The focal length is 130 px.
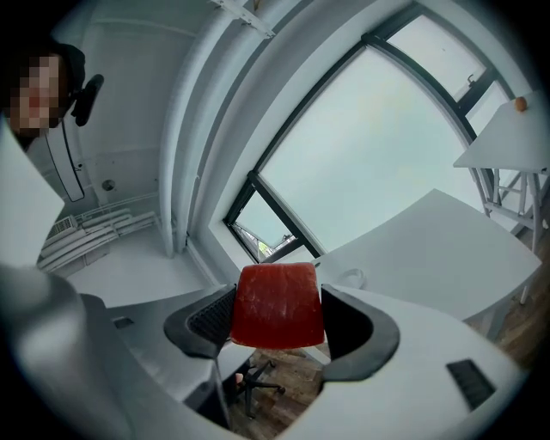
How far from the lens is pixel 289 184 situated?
3.972 feet

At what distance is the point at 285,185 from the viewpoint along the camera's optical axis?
4.041 ft

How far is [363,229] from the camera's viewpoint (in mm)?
959

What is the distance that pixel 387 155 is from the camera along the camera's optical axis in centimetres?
69.0

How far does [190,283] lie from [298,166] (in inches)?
99.25

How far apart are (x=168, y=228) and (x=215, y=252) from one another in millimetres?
772

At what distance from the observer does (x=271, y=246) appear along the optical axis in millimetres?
1961

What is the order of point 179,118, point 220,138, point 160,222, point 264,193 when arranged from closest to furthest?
point 179,118, point 220,138, point 264,193, point 160,222

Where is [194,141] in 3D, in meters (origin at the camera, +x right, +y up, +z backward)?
(-0.585, 0.567, -0.768)

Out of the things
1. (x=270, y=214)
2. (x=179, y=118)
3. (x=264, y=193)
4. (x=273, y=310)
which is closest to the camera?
(x=273, y=310)

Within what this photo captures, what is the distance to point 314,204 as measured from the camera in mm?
1139

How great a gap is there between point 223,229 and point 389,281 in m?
1.86

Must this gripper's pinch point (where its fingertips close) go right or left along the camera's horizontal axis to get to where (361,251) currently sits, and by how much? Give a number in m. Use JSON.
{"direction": "right", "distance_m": 0.425}

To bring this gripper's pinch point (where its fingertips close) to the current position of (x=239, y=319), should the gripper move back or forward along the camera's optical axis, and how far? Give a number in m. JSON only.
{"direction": "back", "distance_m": 0.035}

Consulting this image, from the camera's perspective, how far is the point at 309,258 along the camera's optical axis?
1359 mm

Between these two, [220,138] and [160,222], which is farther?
[160,222]

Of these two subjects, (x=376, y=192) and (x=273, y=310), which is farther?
(x=376, y=192)

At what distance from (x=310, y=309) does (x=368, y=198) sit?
1.07 meters

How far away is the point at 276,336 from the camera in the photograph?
0.06 meters

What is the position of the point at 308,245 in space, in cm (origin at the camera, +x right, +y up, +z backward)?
(32.0, -25.5, -122.5)

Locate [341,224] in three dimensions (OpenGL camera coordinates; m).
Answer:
(0.580, -0.048, -1.058)

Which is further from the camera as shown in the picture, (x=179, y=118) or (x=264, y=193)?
(x=264, y=193)

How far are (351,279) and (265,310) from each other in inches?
19.74

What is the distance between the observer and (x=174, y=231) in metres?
1.70

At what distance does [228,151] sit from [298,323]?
1.24 metres

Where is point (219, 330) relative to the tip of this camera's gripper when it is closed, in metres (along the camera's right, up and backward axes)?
(-0.028, -0.017, 0.044)

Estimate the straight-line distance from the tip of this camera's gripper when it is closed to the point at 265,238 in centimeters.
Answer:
183.2
